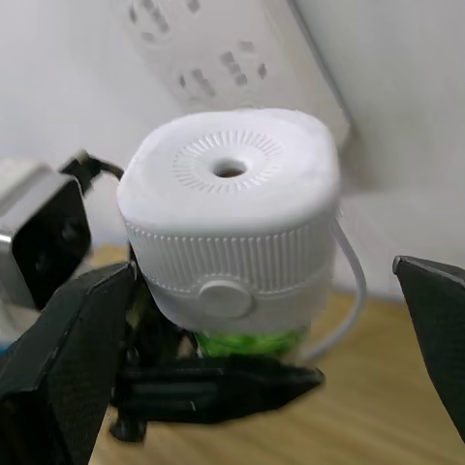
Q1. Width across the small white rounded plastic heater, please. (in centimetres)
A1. 5

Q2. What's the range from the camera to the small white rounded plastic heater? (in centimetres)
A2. 9

